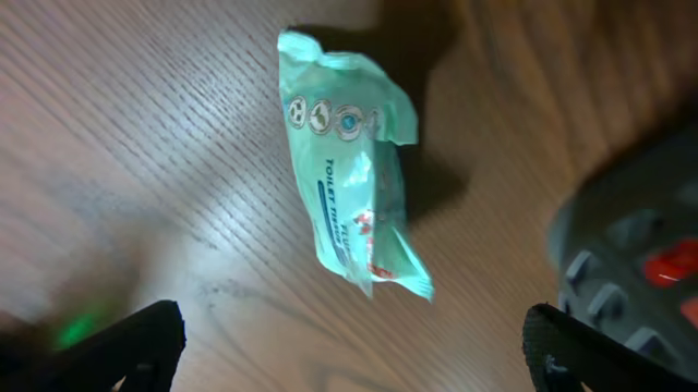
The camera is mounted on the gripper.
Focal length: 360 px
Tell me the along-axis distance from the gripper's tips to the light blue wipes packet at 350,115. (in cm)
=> About 6.1 cm, forward only.
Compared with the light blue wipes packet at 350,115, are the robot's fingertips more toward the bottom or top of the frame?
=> The robot's fingertips are nearer the bottom of the frame than the light blue wipes packet at 350,115.
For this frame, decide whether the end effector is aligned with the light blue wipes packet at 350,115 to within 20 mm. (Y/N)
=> N.
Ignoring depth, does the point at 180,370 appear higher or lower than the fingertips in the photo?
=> The point at 180,370 is lower in the photo.
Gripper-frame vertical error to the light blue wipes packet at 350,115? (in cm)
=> The gripper should go 4.1 cm up.
